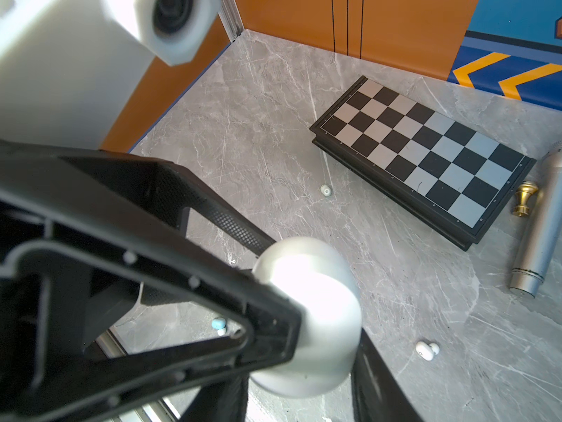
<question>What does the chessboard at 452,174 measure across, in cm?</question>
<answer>Side to side, the width of the chessboard at 452,174 is about 16.1 centimeters.</answer>
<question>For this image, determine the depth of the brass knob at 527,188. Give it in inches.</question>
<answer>The distance between the lens and the brass knob at 527,188 is 13.5 inches.</answer>
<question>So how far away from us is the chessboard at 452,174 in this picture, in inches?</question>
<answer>The chessboard at 452,174 sits 14.2 inches from the camera.</answer>
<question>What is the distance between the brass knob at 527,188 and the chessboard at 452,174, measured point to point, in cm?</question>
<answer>A straight line from the brass knob at 527,188 to the chessboard at 452,174 would be 10.2 centimeters long.</answer>
